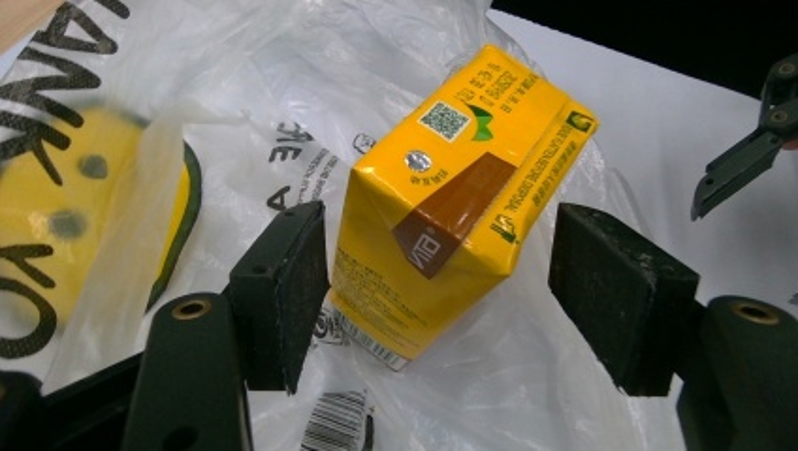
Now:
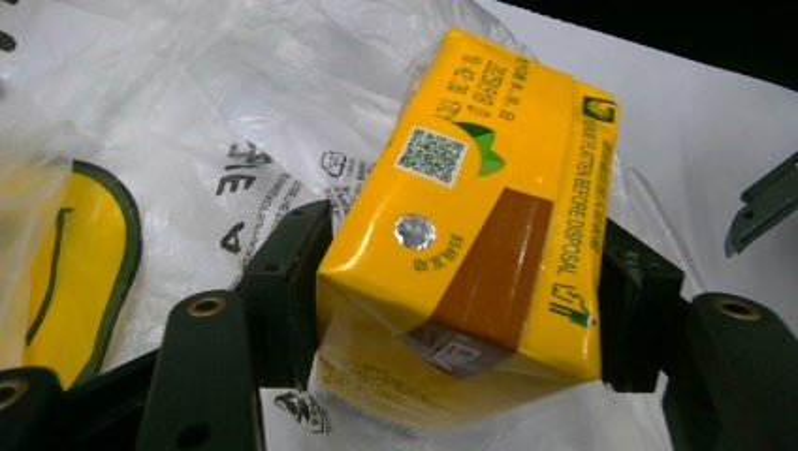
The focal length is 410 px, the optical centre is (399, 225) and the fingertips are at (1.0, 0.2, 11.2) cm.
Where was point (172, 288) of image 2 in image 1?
[225, 233]
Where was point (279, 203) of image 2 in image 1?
[320, 172]
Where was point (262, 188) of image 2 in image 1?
[306, 159]
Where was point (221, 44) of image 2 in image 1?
[280, 39]
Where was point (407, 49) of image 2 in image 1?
[435, 58]
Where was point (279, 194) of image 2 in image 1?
[320, 164]
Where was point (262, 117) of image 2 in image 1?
[306, 103]
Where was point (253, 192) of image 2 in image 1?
[299, 162]
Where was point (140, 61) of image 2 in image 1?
[211, 45]
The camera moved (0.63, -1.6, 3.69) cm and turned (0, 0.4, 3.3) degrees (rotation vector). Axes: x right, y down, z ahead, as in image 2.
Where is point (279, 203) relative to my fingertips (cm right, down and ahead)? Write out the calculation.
Match in image 1: (320, 172)
Lens distortion: small
Corrected for the turn = (320, 172) rotated by (0, -0.4, -3.3) degrees = (314, 177)
Disparity in x = 314 - 279 = 35 px
Pixels from centre = 314 - 399 = -85 px
Depth = (focal length * move right - pixels from centre * move ahead) / disparity = (410 * 0.63 - (-85) * 3.69) / 35 = (258.3 - (-313.65)) / 35 = 571.95 / 35 = 16.3 cm
Right of the camera = (x - centre x) * depth / focal length = (279 - 399) * 16.3 / 410 = -4.8 cm
Down from the camera = (y - centre y) * depth / focal length = (203 - 225) * 16.3 / 410 = -0.9 cm
From the fingertips = (right, down, depth) - fingertips = (-4.8, -0.9, 16.3) - (1.0, 0.2, 11.2) = (-5.8, -1.1, 5.1) cm
Would closing now pinch that exact spot? no
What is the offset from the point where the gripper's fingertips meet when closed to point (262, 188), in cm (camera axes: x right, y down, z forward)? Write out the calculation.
Match in image 1: (306, 159)
Lens distortion: small
Corrected for the turn = (306, 159) rotated by (0, -0.4, -3.3) degrees = (299, 164)
Disparity in x = 299 - 262 = 37 px
Pixels from centre = 299 - 399 = -100 px
Depth = (focal length * move right - pixels from centre * move ahead) / disparity = (410 * 0.63 - (-100) * 3.69) / 37 = (258.3 - (-369)) / 37 = 627.3 / 37 = 17.0 cm
Right of the camera = (x - centre x) * depth / focal length = (262 - 399) * 17.0 / 410 = -5.7 cm
Down from the camera = (y - centre y) * depth / focal length = (188 - 225) * 17.0 / 410 = -1.5 cm
From the fingertips = (right, down, depth) - fingertips = (-5.7, -1.5, 17.0) - (1.0, 0.2, 11.2) = (-6.7, -1.7, 5.8) cm
Would closing now pinch that exact spot? no
